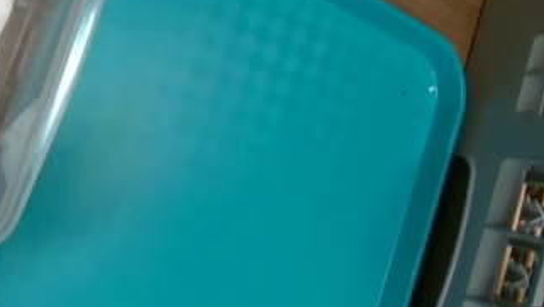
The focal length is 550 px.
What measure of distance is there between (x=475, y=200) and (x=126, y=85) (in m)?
0.264

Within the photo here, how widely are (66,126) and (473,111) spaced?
30.3 centimetres

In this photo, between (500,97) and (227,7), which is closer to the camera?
(227,7)

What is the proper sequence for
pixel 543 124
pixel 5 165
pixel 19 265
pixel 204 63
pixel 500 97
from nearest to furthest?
pixel 5 165, pixel 19 265, pixel 204 63, pixel 543 124, pixel 500 97

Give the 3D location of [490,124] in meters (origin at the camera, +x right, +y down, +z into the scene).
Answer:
(0.165, -0.022, 0.421)

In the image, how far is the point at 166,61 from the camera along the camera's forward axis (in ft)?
1.071

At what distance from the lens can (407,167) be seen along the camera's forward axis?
0.427 meters

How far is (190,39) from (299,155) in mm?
108

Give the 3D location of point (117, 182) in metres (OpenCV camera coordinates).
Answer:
(-0.090, 0.017, 0.319)

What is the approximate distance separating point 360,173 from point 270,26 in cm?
12.7

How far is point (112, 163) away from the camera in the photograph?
317 mm

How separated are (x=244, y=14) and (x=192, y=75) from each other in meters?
0.053

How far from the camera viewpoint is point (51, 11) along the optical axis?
0.277 m

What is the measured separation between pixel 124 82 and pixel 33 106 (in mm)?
110

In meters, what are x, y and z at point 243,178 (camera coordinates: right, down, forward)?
(-0.019, 0.016, 0.359)

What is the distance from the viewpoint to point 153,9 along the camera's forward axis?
31.9 centimetres

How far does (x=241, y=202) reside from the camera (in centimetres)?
36.0

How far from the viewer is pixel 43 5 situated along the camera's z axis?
10.97 inches

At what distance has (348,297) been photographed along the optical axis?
0.411 metres

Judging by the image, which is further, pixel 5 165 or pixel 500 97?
pixel 500 97

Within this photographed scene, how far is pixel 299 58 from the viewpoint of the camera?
37.1 cm

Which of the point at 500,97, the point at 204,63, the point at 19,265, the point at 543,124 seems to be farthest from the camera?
the point at 500,97
